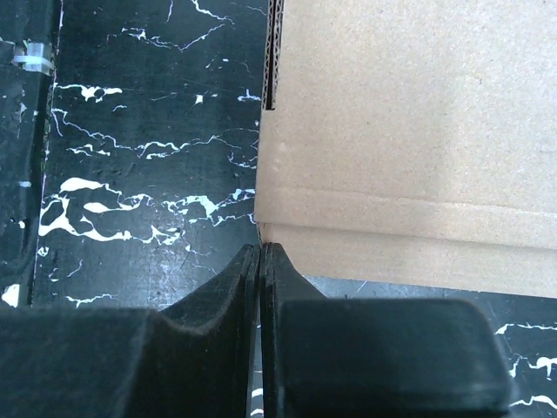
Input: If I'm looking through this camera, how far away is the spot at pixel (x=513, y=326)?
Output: The depth is 0.244 metres.
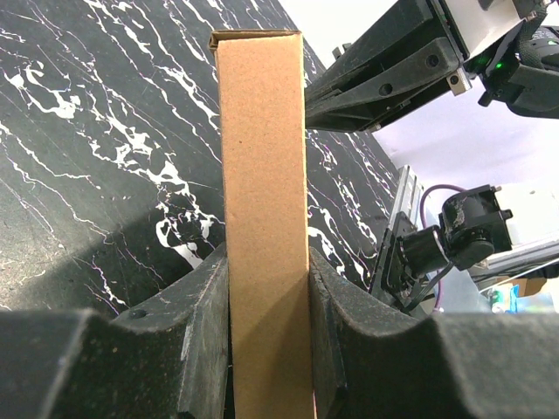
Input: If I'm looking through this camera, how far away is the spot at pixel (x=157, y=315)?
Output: The depth is 0.075 metres.
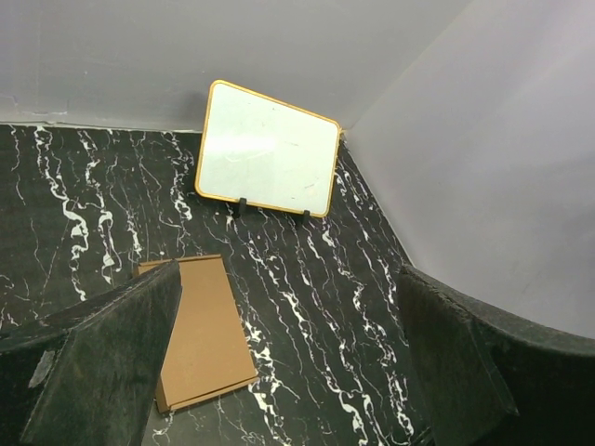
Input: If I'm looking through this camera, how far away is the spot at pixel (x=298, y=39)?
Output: The depth is 0.706 metres.
